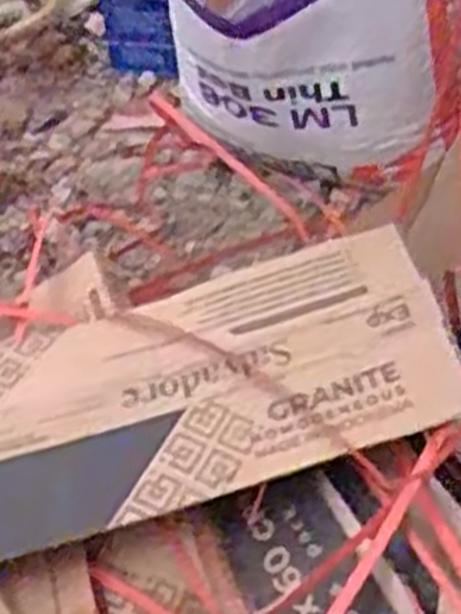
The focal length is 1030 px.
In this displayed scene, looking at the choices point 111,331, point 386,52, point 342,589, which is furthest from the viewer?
point 386,52

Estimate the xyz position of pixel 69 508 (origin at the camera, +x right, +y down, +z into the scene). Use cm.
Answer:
(-10.3, 12.8, 67.2)

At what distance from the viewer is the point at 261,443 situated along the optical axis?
2.154 ft

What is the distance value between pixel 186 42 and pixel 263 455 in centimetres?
49.0

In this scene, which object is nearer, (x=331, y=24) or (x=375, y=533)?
(x=375, y=533)

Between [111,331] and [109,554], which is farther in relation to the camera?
[111,331]

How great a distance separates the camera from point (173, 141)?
1.070 metres

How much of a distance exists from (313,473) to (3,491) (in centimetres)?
20.1

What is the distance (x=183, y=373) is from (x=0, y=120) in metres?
0.590

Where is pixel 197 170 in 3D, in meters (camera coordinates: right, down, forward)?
(-0.034, -0.139, 1.048)

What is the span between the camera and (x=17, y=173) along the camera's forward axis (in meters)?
1.109

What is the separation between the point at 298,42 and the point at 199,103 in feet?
0.530

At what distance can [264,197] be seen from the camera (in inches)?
39.06

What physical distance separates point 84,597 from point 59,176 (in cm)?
55.4

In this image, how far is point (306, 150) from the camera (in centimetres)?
96.3

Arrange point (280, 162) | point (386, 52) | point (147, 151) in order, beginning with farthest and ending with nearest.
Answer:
point (147, 151)
point (280, 162)
point (386, 52)

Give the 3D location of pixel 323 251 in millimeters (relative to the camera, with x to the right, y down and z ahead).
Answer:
(67, -40, 737)

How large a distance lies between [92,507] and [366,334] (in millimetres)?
211

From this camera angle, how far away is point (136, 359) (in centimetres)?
72.1

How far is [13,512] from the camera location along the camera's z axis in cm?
67.6

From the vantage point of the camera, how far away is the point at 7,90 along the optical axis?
4.011 feet

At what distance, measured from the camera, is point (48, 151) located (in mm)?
1145

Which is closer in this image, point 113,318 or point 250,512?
point 250,512
